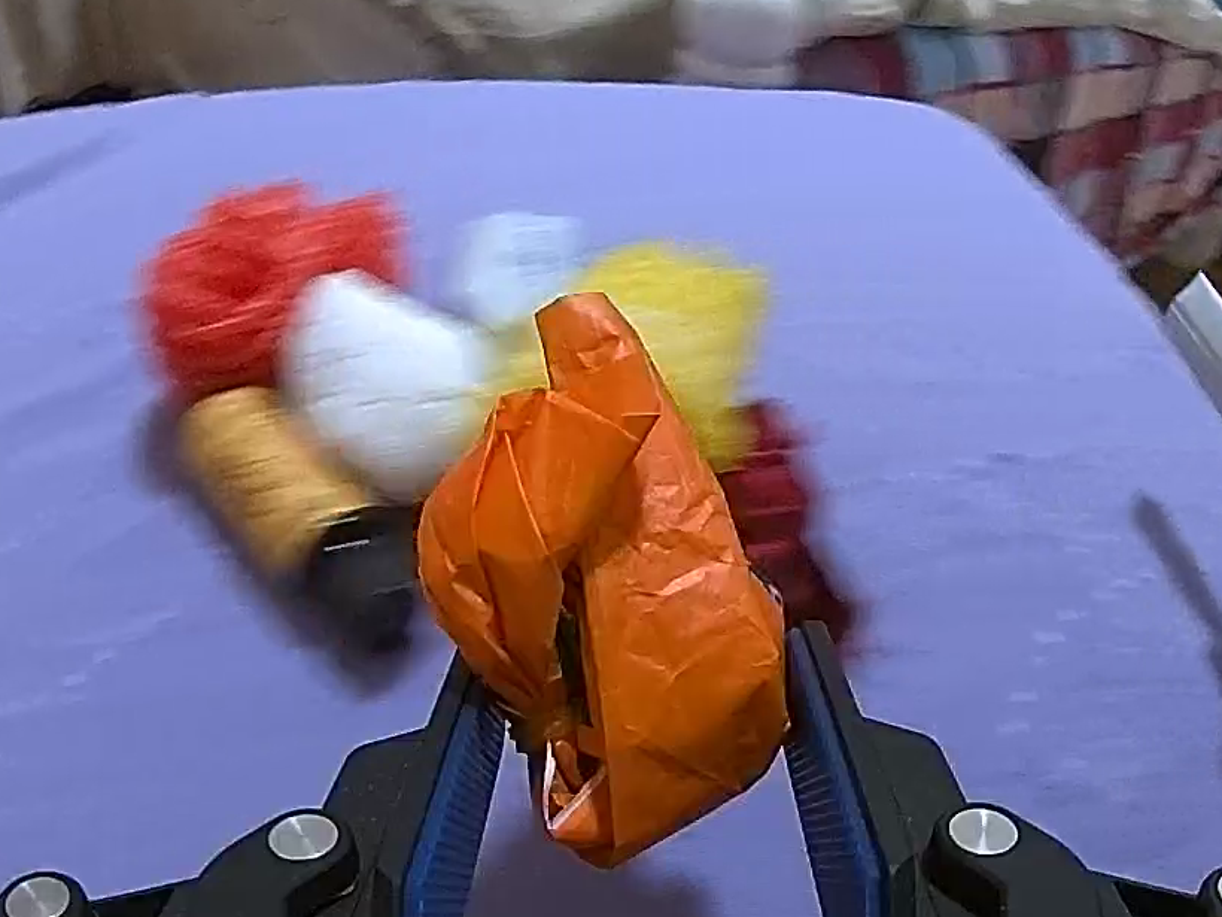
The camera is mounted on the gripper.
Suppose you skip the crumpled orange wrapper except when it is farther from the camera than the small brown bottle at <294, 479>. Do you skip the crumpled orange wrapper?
yes
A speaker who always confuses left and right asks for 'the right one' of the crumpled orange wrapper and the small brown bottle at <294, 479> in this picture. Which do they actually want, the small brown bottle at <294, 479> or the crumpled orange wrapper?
the small brown bottle
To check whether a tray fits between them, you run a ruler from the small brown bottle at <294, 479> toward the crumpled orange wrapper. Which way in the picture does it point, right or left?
right
